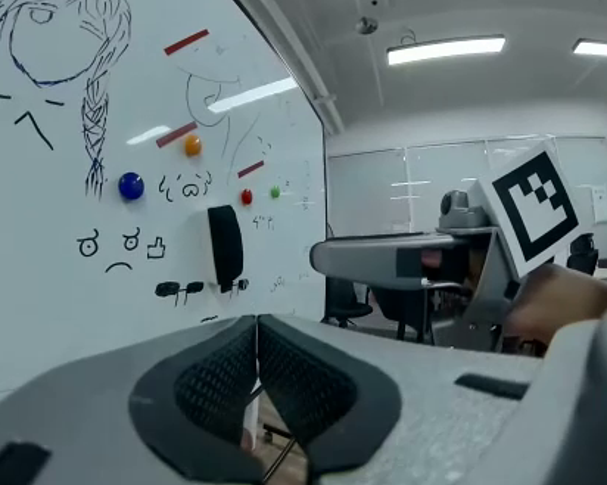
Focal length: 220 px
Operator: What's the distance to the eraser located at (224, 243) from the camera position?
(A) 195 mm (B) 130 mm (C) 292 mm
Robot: (C) 292 mm
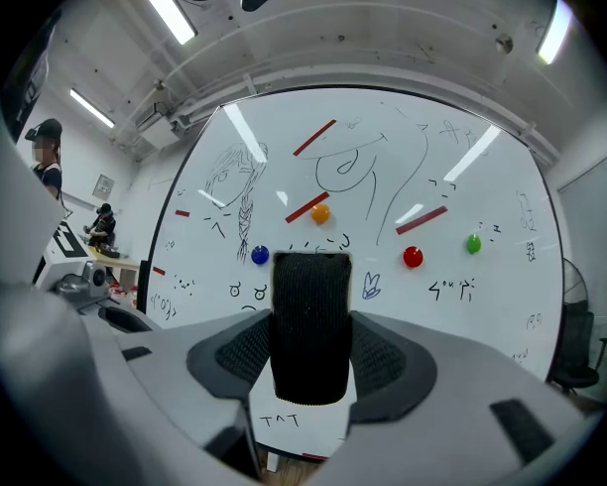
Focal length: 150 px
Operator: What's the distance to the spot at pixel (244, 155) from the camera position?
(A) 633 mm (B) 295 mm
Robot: (B) 295 mm
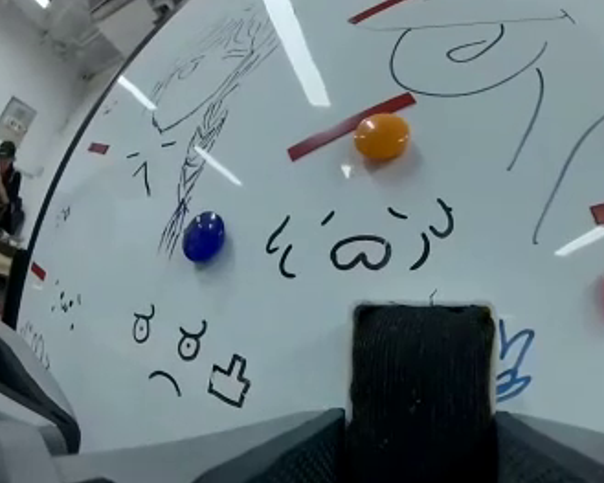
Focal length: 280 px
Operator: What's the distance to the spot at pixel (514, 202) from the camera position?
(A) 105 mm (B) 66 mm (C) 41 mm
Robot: (A) 105 mm
